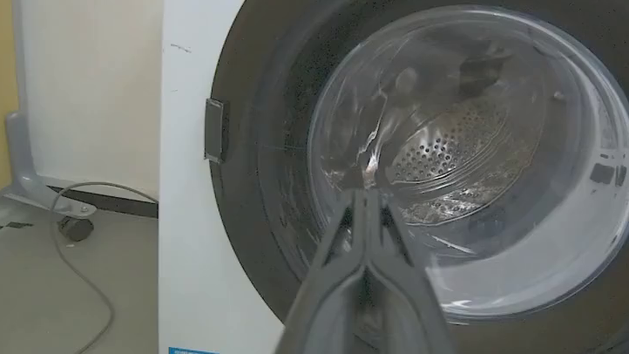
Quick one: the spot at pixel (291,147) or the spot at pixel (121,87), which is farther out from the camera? spot at pixel (121,87)
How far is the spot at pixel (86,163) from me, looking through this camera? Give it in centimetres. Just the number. 109.2
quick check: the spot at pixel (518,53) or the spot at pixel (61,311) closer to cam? spot at pixel (518,53)
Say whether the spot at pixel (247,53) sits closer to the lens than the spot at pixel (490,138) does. yes
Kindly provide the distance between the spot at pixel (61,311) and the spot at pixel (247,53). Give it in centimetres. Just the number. 68.4
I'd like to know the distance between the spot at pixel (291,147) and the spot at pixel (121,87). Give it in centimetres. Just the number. 71.3
